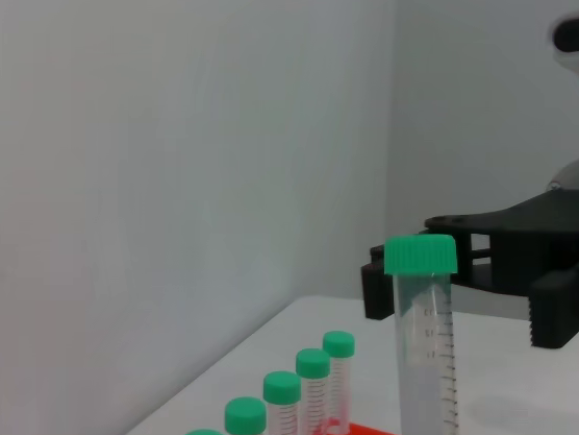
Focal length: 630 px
Estimate depth: point 498,140.
Answer: 944 millimetres
Let me know the depth of point 0,212.
Answer: 392 millimetres
Which is nearest the camera out of point 43,15 and point 412,197?
Answer: point 43,15
Is point 522,420 nearer to the camera than point 298,285, or the other way round?
Answer: point 522,420
depth from camera for point 468,131
Answer: 960 millimetres
distance point 412,197 and point 468,131
Answer: 134 millimetres
